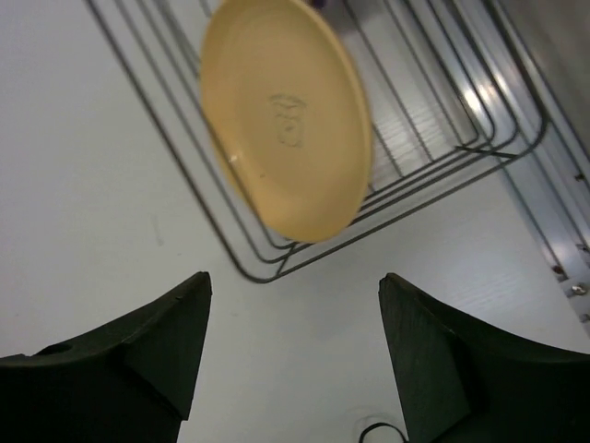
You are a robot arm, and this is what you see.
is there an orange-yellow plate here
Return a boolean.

True

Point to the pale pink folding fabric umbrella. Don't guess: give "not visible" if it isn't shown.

not visible

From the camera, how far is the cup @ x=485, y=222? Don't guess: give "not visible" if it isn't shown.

not visible

